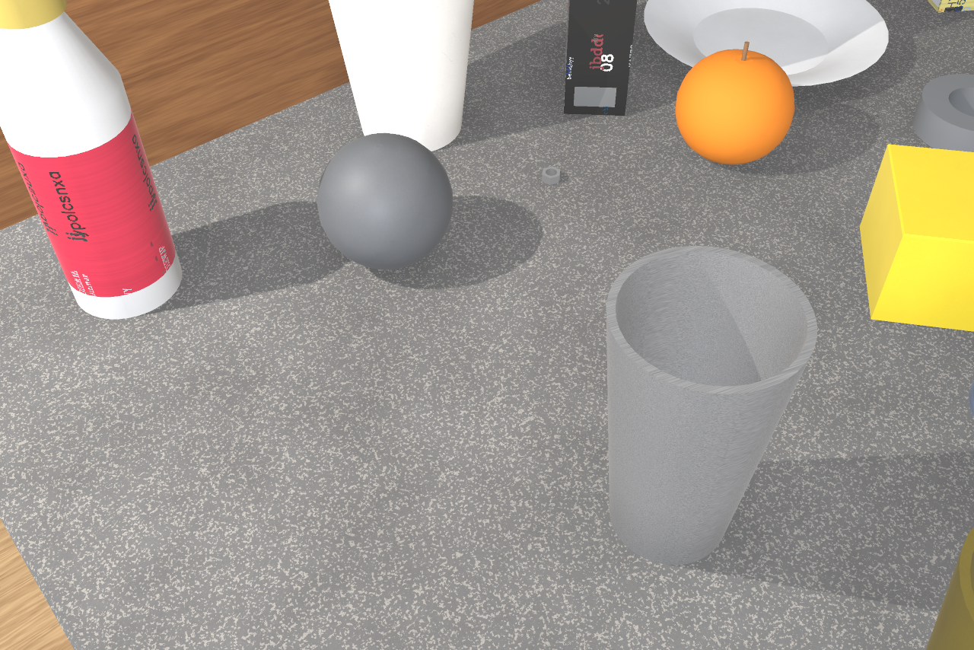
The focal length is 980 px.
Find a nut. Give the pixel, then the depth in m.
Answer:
(551, 175), 0.551 m

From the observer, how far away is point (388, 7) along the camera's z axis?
49.0 centimetres

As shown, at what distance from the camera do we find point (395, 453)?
16.45 inches

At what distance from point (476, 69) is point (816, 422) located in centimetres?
32.6

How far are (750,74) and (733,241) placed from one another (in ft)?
0.292

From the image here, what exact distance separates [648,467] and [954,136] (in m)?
0.339

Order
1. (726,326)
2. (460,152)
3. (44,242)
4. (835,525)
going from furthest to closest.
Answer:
(460,152) > (44,242) > (835,525) > (726,326)

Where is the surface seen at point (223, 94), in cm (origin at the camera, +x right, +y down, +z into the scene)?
(-24.6, -21.5, 91.5)

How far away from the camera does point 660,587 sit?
1.223ft

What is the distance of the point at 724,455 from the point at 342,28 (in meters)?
0.321

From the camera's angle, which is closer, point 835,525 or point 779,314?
point 779,314

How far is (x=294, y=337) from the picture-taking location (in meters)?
0.466

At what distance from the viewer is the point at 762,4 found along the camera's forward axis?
2.212 feet

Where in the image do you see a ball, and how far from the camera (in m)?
(385,201), 0.451 m

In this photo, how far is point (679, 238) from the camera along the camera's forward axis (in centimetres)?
51.3

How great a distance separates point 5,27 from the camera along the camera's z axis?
0.378m

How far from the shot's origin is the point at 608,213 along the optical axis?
0.528 metres

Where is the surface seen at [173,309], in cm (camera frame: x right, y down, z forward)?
(-15.3, -0.8, 48.0)

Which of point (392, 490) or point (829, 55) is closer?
point (392, 490)
